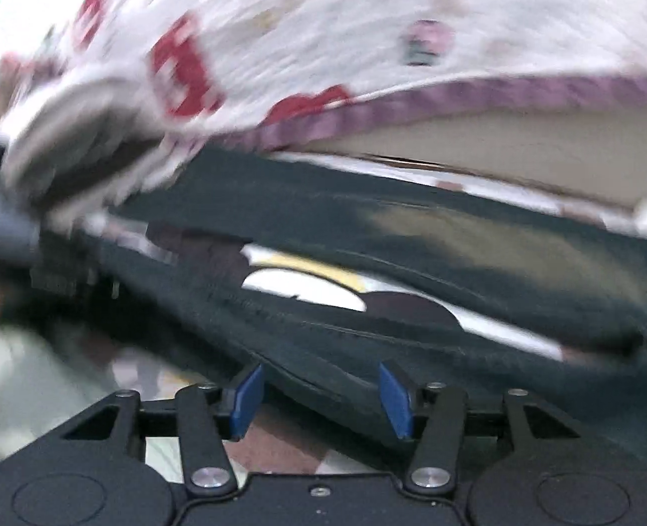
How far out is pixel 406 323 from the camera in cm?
30.5

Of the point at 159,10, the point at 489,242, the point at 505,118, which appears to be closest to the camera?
the point at 489,242

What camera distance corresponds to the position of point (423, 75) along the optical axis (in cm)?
47.9

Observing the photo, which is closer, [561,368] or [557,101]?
[561,368]

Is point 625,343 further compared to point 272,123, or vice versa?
point 272,123

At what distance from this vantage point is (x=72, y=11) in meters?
0.769

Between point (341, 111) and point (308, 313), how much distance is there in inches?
15.07

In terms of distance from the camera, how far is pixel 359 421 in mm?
231

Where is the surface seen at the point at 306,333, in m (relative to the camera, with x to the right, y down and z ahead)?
(-0.014, 0.059, 0.307)

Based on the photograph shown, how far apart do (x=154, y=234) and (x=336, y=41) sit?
40.0 centimetres

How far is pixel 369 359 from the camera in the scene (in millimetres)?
278

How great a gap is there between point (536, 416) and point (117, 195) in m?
0.736

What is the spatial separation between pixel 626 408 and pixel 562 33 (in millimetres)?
438

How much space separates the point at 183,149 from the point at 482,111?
610mm

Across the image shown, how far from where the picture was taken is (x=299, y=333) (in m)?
0.309

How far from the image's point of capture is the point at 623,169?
1.319 feet

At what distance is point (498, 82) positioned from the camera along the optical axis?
42.3 centimetres

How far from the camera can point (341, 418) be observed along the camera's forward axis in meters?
0.238

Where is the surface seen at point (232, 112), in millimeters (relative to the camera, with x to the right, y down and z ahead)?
(-177, -299, 680)

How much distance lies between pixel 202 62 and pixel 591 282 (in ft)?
2.428

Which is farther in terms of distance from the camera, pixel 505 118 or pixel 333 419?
pixel 505 118

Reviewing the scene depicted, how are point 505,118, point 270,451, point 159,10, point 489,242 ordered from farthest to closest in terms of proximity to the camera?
point 159,10, point 505,118, point 489,242, point 270,451

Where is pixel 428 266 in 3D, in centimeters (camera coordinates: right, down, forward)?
(10.3, 0.3, 35.8)
